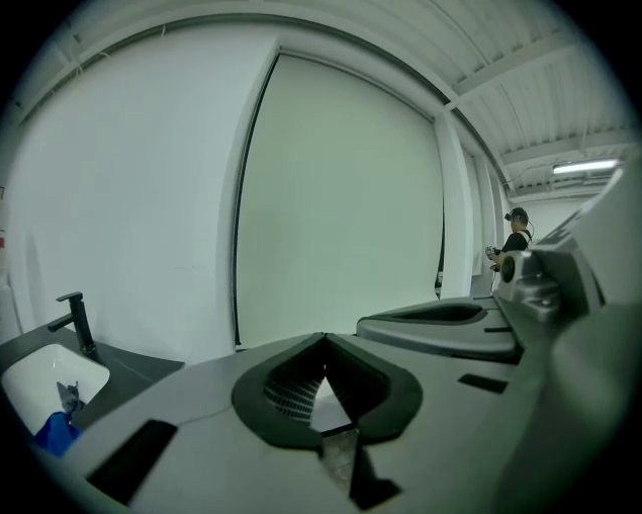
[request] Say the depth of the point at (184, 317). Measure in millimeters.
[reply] 365 millimeters
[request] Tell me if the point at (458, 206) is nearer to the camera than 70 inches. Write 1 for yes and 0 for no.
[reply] 1
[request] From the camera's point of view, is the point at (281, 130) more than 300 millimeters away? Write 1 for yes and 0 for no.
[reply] 1
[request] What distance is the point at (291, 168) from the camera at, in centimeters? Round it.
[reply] 61 centimeters
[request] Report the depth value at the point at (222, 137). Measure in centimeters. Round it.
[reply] 38 centimeters
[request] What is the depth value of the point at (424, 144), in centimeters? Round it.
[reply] 94 centimeters
